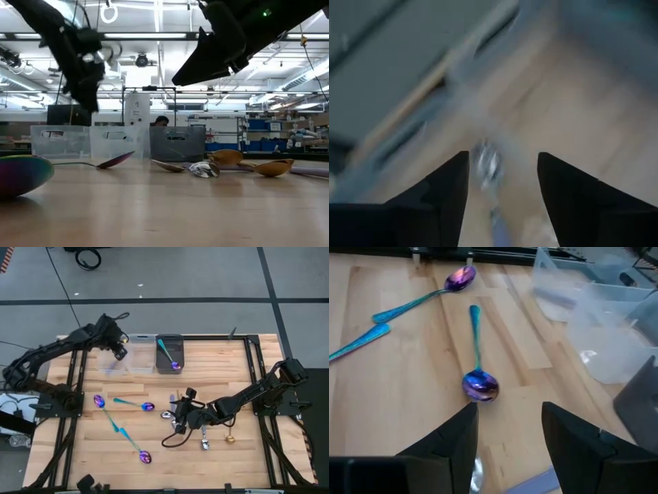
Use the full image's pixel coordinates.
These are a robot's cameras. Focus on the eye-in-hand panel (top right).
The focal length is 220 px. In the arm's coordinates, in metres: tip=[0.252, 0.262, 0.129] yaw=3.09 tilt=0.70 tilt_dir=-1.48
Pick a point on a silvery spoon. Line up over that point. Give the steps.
Silvery spoon: pixel (487, 165)
Spot straight below the gripper: (512, 185)
Error right in the image ≈ -0.025 m
Error up in the image ≈ 0.021 m
Image right, in the arm's axes = (cos(yaw), sin(yaw)) = (cos(3.09), sin(3.09)) = (-0.999, 0.052)
Image up, in the arm's axes = (-sin(yaw), cos(yaw)) = (-0.052, -0.999)
Move = error right × image right + error up × image up = -0.025 × (-0.999, 0.052) + 0.021 × (-0.052, -0.999) = (0.024, -0.022) m
Target = tip + move = (0.252, 0.262) + (0.024, -0.022) = (0.276, 0.240) m
Distance to move = √(0.024² + (-0.022)²) = 0.033 m
Lined up to begin with (within 0.02 m)? 0.033 ≥ 0.02, so no
